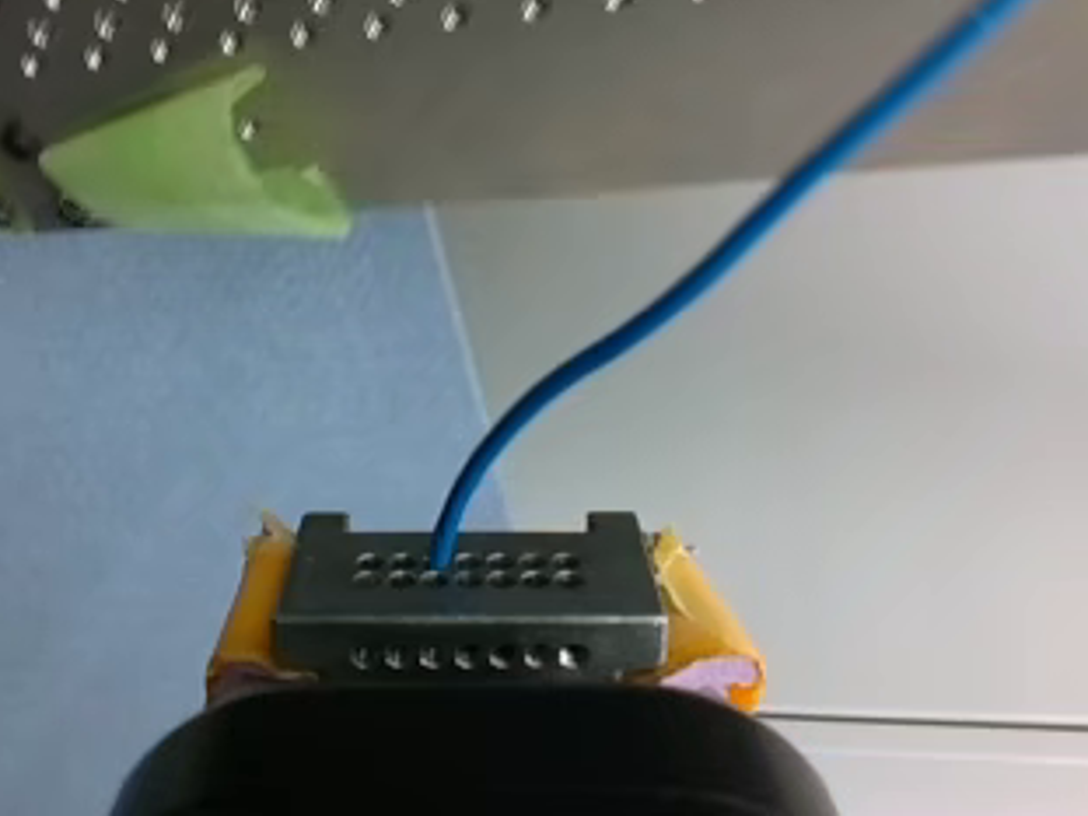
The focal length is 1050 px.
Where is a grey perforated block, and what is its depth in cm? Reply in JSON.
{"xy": [474, 590], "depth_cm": 11.2}
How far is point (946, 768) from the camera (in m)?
0.695
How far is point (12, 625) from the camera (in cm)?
59.3
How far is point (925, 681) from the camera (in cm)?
64.8
